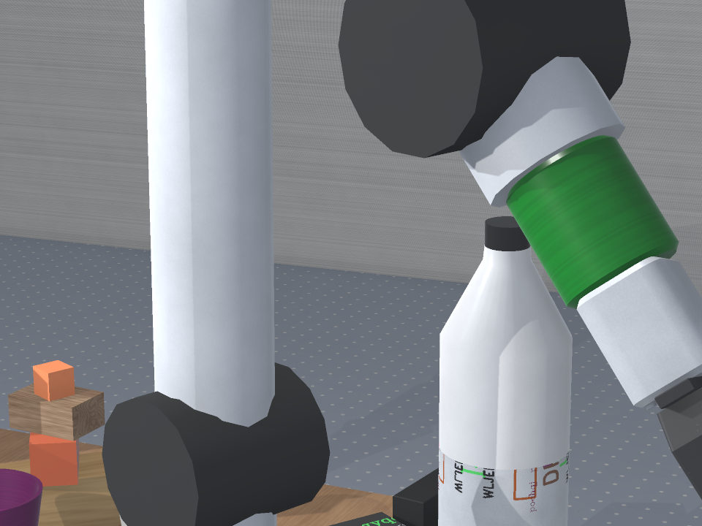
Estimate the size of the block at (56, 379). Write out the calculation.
Physical span: about 3.3 cm
Edge pixels: (33, 381), (74, 379)
Span in pixels = sqrt((74 - 33)^2 + (381 - 379)^2) = 41 px
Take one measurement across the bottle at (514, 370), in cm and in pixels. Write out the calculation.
Physical span: about 8.6 cm
Edge pixels: (439, 370), (571, 371)
Span in pixels = sqrt((571 - 439)^2 + (371 - 370)^2) = 132 px
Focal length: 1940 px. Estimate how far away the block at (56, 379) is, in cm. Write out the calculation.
Distance = focal length * physical span / span in pixels = 1940 * 3.3 / 41 = 156.1 cm
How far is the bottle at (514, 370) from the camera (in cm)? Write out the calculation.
Distance = focal length * physical span / span in pixels = 1940 * 8.6 / 132 = 126.4 cm
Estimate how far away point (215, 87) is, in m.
1.092
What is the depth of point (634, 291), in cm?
86.8
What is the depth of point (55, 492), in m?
1.540
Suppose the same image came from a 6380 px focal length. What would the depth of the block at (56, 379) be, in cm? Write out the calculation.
Distance = focal length * physical span / span in pixels = 6380 * 3.3 / 41 = 513.5 cm
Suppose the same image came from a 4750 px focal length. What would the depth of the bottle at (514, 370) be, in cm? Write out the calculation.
Distance = focal length * physical span / span in pixels = 4750 * 8.6 / 132 = 309.5 cm
